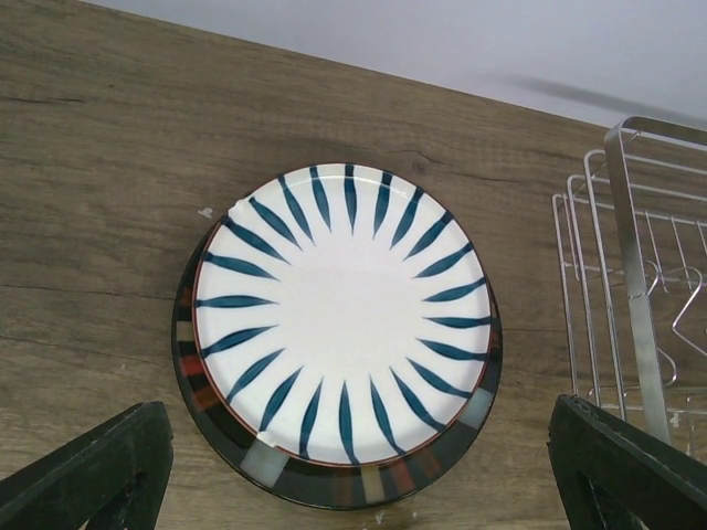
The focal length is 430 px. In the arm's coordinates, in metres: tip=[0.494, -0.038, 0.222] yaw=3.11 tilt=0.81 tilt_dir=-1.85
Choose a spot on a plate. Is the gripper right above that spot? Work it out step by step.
Plate: at (343, 304)
Spot straight below the gripper: (285, 425)
Error right in the image ≈ 0.036 m
Error up in the image ≈ 0.077 m
Image right, in the arm's axes = (cos(yaw), sin(yaw)) = (cos(3.11), sin(3.11)) = (-1.000, 0.032)
Image up, in the arm's axes = (-sin(yaw), cos(yaw)) = (-0.032, -1.000)
Move = error right * image right + error up * image up = 0.036 * (-1.000, 0.032) + 0.077 * (-0.032, -1.000) = (-0.038, -0.076) m
Target = tip + move = (0.494, -0.038) + (-0.038, -0.076) = (0.456, -0.114) m
Distance to move = sqrt((-0.038)^2 + (-0.076)^2) = 0.085 m
Lined up (within 0.02 m)? 0.085 >= 0.02, so no
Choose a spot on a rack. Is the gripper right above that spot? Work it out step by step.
Rack: at (630, 212)
Spot straight below the gripper: (285, 425)
Error right in the image ≈ 0.199 m
Error up in the image ≈ 0.122 m
Image right, in the arm's axes = (cos(yaw), sin(yaw)) = (cos(3.11), sin(3.11)) = (-1.000, 0.032)
Image up, in the arm's axes = (-sin(yaw), cos(yaw)) = (-0.032, -1.000)
Move = error right * image right + error up * image up = 0.199 * (-1.000, 0.032) + 0.122 * (-0.032, -1.000) = (-0.203, -0.116) m
Target = tip + move = (0.494, -0.038) + (-0.203, -0.116) = (0.291, -0.154) m
Distance to move = sqrt((-0.203)^2 + (-0.116)^2) = 0.234 m
Lined up (within 0.02 m)? 0.234 >= 0.02, so no
